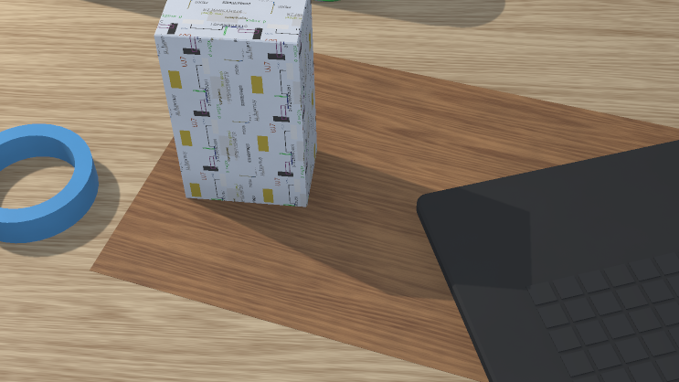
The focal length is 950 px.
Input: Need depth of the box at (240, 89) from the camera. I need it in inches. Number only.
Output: 25.1
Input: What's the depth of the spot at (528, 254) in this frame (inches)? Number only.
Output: 26.7
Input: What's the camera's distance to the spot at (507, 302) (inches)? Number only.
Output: 25.6
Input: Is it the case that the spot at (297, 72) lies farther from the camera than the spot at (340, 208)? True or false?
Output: False
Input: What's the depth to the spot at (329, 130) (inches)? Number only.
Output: 30.7
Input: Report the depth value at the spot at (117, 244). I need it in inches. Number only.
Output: 27.6
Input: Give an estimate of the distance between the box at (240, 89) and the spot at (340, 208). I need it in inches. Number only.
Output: 5.3
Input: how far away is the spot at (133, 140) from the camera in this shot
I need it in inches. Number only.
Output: 30.5
